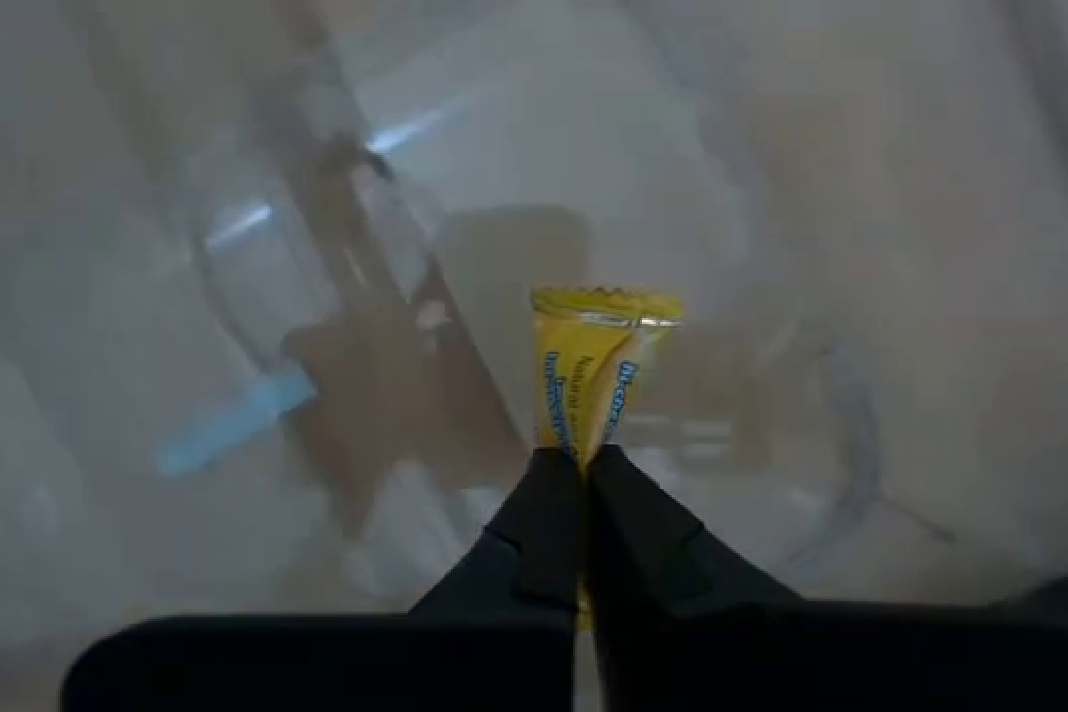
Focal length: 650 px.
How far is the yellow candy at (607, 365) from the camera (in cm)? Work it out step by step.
Actual size ≈ 2.3 cm
Edge pixels: (607, 289), (607, 436)
Apparent size = 436 - 289 = 147 px
Depth = focal length × actual size / apparent size = 650 × 2.3 / 147 = 10.2 cm
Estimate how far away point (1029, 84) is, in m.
0.128
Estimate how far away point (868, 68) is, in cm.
12.9
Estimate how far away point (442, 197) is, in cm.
13.4
